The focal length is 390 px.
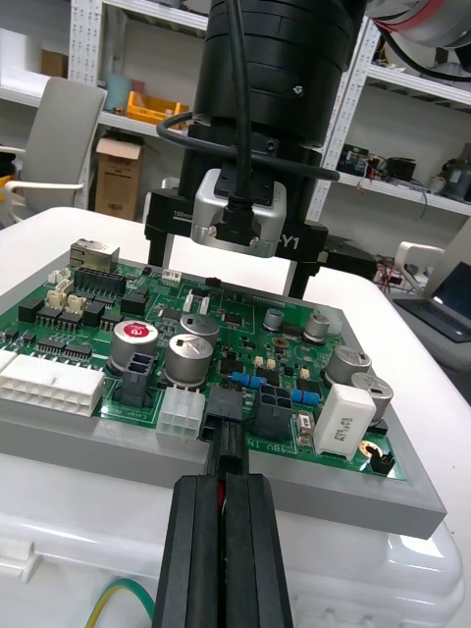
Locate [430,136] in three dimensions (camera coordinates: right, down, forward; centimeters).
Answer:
(137.6, -122.2, 264.8)

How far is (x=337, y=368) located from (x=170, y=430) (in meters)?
0.08

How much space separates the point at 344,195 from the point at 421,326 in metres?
1.65

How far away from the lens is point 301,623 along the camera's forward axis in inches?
5.72

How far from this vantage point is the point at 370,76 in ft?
6.96

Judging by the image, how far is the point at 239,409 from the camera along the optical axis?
13.3 cm

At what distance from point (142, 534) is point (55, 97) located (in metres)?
1.55

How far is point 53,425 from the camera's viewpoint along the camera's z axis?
0.12 meters

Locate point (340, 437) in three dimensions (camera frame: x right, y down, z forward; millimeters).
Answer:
(38, 44, 135)

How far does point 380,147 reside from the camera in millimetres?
2676

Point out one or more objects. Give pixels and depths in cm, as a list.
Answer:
- stiff harness plug (224,436): 12.0 cm
- green board (245,339): 20.2 cm

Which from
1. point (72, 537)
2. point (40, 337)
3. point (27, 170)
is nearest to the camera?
point (72, 537)

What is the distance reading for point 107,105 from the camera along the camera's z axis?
2294 mm

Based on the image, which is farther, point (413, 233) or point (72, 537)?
point (413, 233)

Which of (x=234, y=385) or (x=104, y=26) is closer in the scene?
(x=234, y=385)

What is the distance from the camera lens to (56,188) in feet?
3.63

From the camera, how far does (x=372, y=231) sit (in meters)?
2.89

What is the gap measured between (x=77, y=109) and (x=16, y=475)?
4.518 feet
